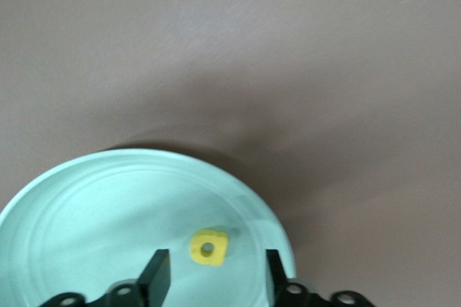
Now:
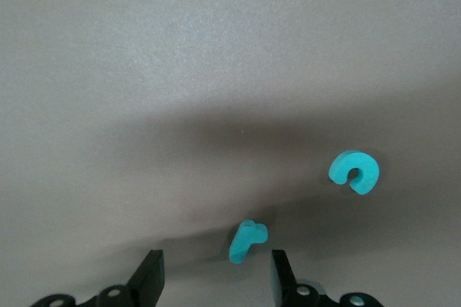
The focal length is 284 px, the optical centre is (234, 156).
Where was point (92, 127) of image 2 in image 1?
[430, 147]
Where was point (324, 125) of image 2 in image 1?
out of view
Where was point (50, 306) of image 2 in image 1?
on the gripper
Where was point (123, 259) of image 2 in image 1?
[436, 241]
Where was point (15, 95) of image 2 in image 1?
[379, 131]
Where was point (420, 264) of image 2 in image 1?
out of view
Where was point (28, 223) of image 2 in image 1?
[372, 226]
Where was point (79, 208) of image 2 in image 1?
[411, 208]
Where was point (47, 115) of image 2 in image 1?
[399, 143]
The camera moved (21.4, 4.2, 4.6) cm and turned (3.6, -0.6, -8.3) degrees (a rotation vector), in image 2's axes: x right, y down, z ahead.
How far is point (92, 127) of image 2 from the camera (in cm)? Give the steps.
In image 1: (430, 147)
Lens distortion: small
Corrected for the turn = (430, 147) rotated by (-3.6, 0.6, 8.3) degrees = (433, 194)
Shift in x = 433 − 92 = 341 px
Pixels from centre = 433 − 234 = 199 px
Depth = (focal length × move right − pixels from centre × move ahead) / shift = (284 × 21.4 − 199 × 4.6) / 341 = (6077.6 − 915.4) / 341 = 5162.2 / 341 = 15.1 cm
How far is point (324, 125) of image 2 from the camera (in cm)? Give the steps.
In image 1: out of view, so can't triangulate
Depth ≈ 15.3 cm
